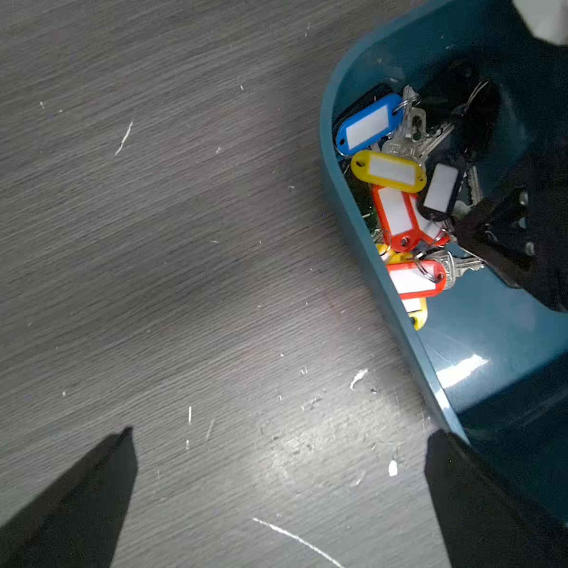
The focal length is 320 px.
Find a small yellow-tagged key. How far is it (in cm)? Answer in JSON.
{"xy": [378, 168], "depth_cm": 19.8}
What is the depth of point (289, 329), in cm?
21.0
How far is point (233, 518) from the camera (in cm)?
20.6
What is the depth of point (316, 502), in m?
0.208
